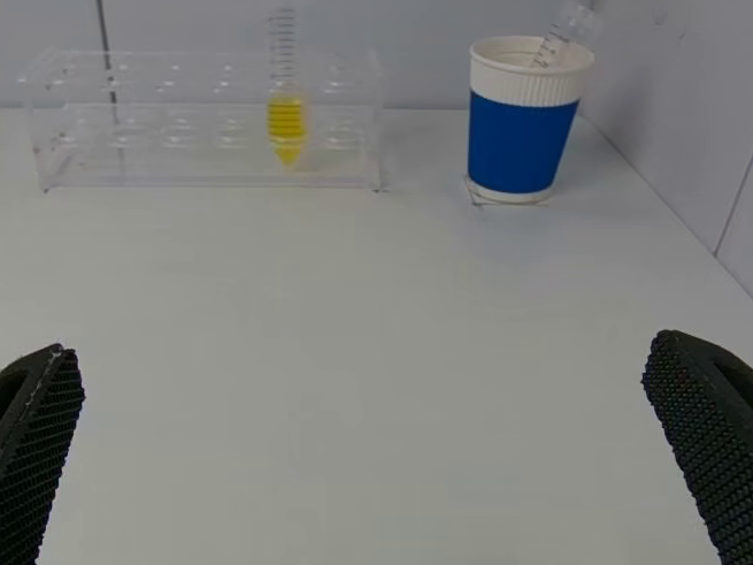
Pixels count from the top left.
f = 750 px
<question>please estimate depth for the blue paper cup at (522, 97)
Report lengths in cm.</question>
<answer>Roughly 45.4 cm.</answer>
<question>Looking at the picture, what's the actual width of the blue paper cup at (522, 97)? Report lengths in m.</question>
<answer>Roughly 0.063 m.</answer>
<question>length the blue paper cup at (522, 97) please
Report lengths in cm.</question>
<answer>Roughly 10.9 cm.</answer>
